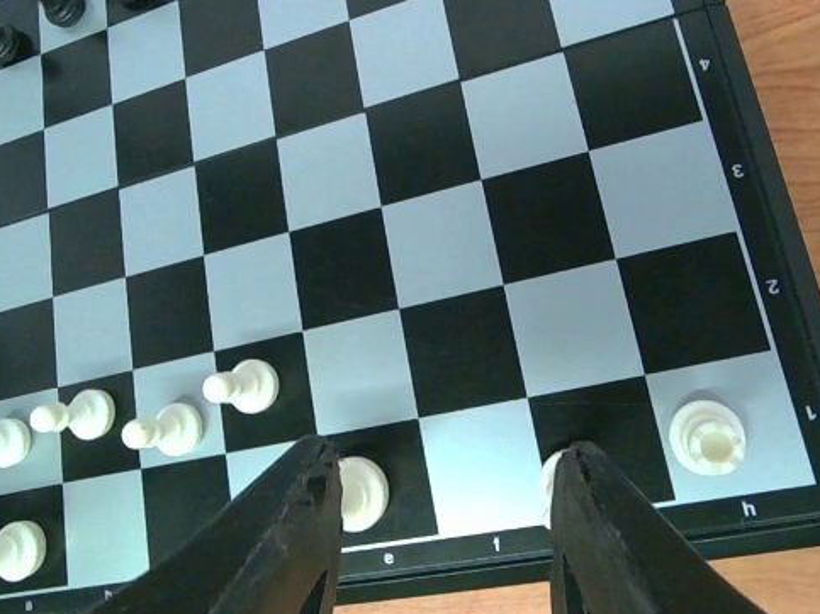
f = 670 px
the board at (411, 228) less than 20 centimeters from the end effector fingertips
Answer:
yes
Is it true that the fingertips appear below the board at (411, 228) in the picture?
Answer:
yes
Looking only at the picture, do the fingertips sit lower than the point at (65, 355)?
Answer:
yes
